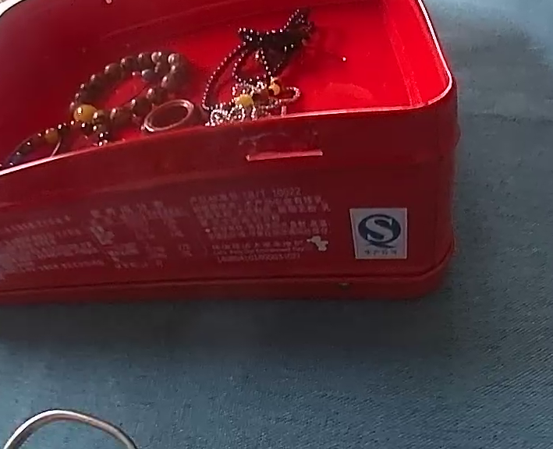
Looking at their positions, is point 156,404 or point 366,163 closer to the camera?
point 366,163

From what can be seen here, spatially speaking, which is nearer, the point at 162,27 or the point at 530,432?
the point at 530,432

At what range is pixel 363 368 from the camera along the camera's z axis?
13.4cm

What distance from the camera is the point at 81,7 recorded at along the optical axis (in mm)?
297

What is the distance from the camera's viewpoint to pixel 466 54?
0.23 m

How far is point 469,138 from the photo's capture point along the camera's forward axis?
0.619 ft

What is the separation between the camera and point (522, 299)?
5.47 inches

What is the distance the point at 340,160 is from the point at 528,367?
0.266 feet

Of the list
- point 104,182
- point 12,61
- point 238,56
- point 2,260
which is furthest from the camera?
point 12,61

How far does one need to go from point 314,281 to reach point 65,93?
24.1cm

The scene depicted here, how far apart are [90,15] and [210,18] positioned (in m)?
0.08

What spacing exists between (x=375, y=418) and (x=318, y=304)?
4.1 centimetres

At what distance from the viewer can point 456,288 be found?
0.14 meters

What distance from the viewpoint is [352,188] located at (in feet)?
0.38

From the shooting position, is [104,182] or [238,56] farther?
[238,56]

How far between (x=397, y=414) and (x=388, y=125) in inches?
2.96

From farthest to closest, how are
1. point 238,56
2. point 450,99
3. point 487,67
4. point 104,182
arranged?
point 238,56 > point 487,67 > point 104,182 > point 450,99

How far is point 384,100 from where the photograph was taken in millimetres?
214

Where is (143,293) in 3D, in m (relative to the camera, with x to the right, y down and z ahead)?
(-0.045, 0.023, 0.158)

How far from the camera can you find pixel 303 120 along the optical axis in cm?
10.2

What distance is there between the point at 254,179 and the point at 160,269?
2.00 inches

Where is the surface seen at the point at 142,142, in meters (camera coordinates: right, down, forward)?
(-0.030, -0.020, 0.110)

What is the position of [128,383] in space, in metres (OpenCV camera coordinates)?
(-0.048, 0.051, 0.144)
